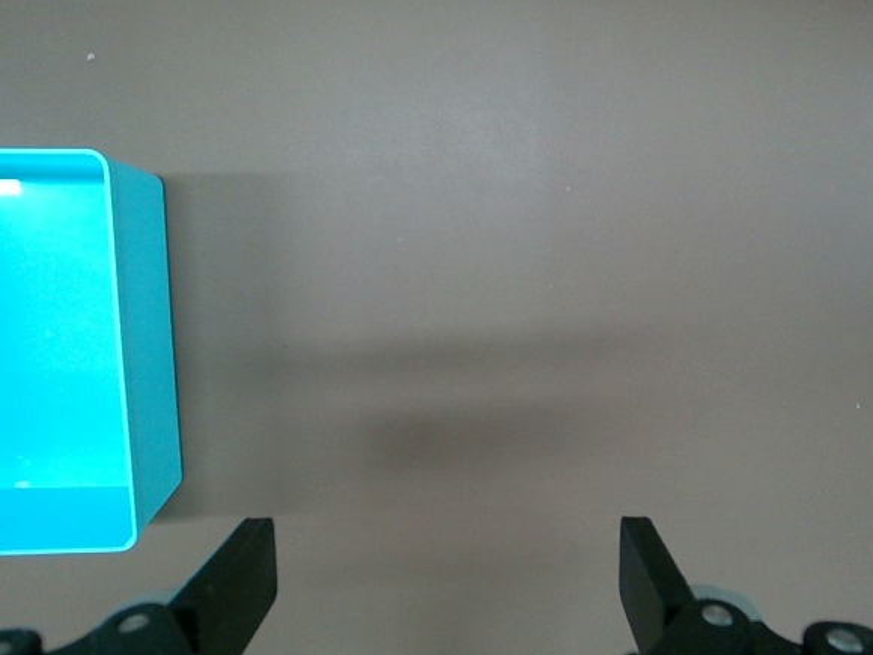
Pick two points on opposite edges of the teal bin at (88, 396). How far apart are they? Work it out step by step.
Real size ≈ 31.6 cm
Opposite edges: (91, 149), (91, 551)
Apparent size = 551 − 149 = 402 px
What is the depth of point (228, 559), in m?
0.127
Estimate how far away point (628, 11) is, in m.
0.514
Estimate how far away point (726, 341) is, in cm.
56.8
